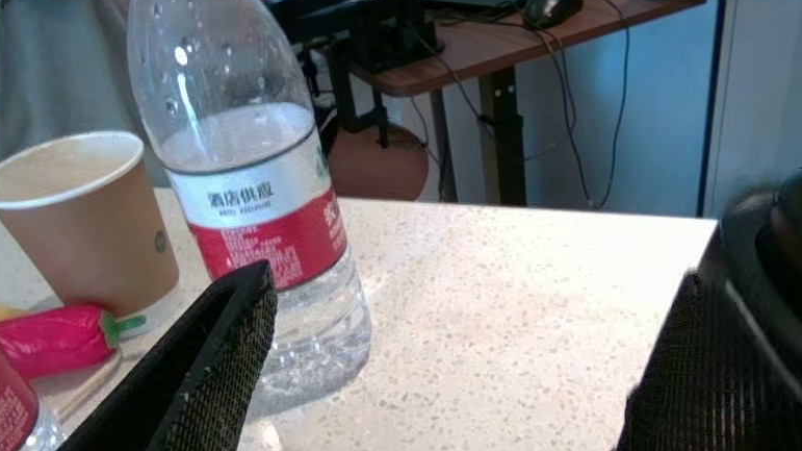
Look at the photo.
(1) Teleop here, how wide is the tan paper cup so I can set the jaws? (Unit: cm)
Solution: approx. 7.2 cm
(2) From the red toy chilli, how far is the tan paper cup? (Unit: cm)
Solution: approx. 6.4 cm
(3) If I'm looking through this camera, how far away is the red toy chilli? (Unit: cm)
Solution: approx. 33.3 cm
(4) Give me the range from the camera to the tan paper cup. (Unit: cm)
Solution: approx. 32.1 cm
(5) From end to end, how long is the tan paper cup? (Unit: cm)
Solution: approx. 11.0 cm
